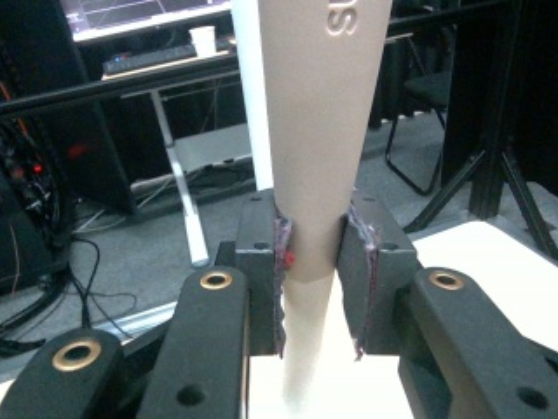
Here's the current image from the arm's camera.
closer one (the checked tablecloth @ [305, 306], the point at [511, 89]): Checked tablecloth not visible.
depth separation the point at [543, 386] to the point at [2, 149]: 1.4m.
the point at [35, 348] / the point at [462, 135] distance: 1.7m.
